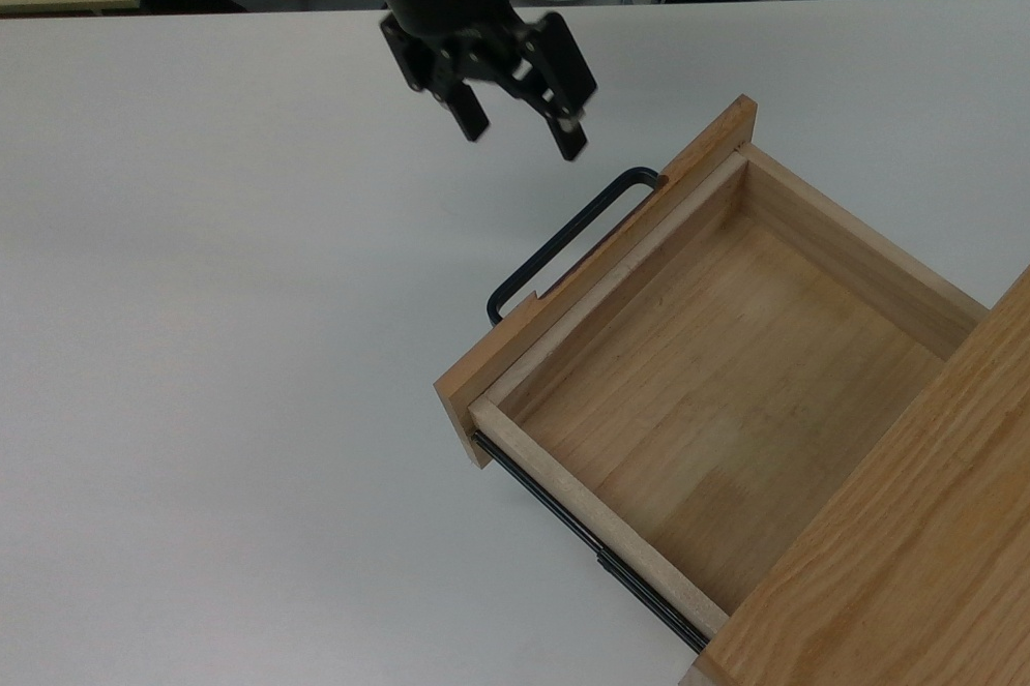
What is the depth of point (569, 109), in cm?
58.3
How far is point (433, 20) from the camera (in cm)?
54.2
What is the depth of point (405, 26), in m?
0.56
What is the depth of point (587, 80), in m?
0.59
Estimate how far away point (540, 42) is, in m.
0.55
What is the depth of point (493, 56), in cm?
58.1
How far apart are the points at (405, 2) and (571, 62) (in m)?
0.10
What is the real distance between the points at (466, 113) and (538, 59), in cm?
12.6
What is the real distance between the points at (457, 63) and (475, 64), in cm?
3.0
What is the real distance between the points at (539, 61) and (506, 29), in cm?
3.2
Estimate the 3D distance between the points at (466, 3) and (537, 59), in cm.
5.1
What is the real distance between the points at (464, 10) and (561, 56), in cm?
6.4
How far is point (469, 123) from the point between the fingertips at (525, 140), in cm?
4.6
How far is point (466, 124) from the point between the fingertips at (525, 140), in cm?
4.7
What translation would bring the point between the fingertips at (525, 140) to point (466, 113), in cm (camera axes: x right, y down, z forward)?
-4.3, -2.1, 0.5
